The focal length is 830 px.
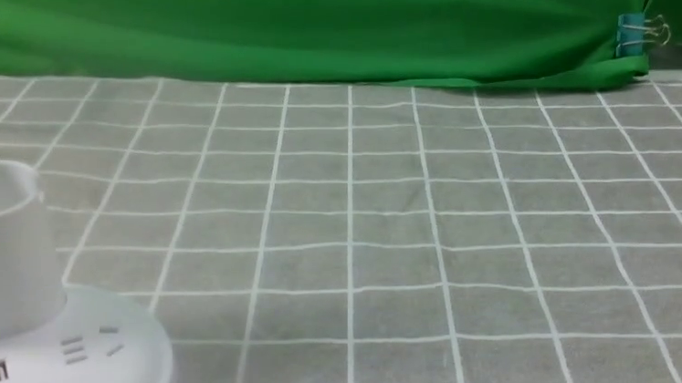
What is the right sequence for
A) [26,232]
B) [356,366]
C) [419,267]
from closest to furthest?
[26,232] < [356,366] < [419,267]

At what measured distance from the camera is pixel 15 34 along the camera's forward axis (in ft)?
2.11

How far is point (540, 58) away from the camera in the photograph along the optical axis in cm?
62.4

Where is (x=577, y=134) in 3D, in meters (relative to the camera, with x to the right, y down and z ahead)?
(0.161, -0.039, 0.557)

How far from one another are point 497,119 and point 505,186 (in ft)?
0.31

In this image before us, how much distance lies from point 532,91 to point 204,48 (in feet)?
0.82

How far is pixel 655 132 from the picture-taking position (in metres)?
0.56

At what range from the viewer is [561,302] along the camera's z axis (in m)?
0.40

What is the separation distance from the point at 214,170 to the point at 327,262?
0.12 meters

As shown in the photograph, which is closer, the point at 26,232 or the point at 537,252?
the point at 26,232

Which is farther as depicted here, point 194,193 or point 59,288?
point 194,193

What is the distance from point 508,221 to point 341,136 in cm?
14.4

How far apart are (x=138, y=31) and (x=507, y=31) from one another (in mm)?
276

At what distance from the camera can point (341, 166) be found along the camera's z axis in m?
0.52

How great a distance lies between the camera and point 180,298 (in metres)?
0.41

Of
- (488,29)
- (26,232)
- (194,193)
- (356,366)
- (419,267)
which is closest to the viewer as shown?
(26,232)

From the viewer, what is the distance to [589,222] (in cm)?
46.1

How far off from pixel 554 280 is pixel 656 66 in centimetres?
32.3

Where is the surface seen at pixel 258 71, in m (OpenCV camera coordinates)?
(-0.061, -0.090, 0.638)

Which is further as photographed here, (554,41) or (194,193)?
(554,41)

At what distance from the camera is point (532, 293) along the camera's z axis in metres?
0.41

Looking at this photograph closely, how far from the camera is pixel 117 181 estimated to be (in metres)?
0.51

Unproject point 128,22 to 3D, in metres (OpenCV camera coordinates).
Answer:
(-0.157, -0.125, 0.641)
